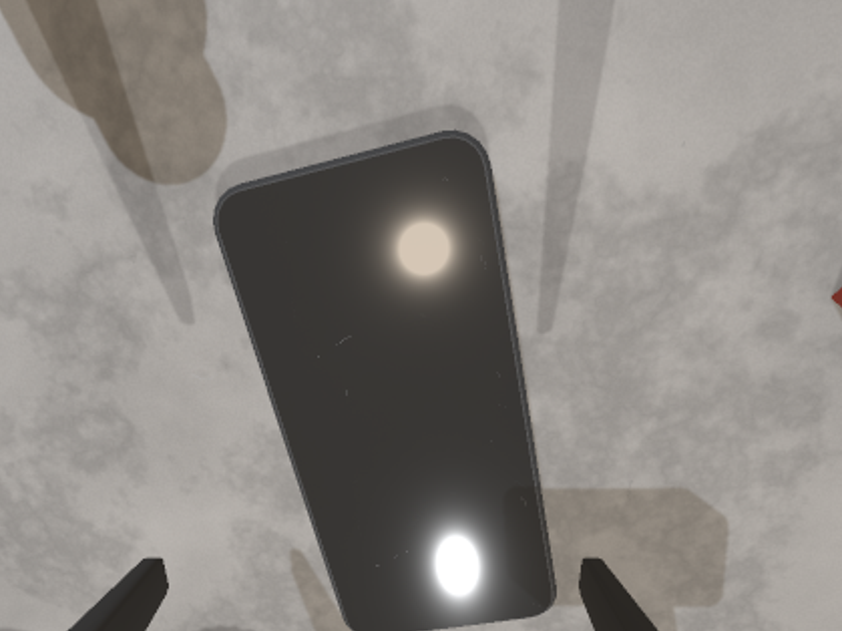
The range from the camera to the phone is 13.7 cm.
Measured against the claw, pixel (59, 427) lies left.
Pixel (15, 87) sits 15.6 cm from the gripper's fingertips.
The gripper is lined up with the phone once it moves 0.5 cm to the right and 3.1 cm up.
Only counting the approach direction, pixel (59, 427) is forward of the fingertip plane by 5.5 cm.
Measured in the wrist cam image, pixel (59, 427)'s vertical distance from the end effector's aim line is 0.9 cm up.
